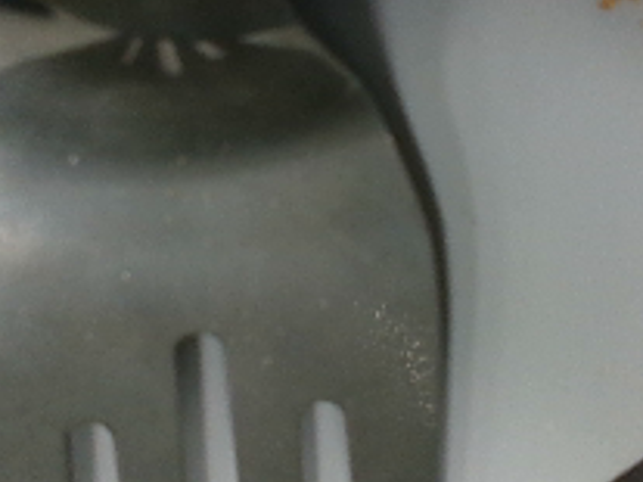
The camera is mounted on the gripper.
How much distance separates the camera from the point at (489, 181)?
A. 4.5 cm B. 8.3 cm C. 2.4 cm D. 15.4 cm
B
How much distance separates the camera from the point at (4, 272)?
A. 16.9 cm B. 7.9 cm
B
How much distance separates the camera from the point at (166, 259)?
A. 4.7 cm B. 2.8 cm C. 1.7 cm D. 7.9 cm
D
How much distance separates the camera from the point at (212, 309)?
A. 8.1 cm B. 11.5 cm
A
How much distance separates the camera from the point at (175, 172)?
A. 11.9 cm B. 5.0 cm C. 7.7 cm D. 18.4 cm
C
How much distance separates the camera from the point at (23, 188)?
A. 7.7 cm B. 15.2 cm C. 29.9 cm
A
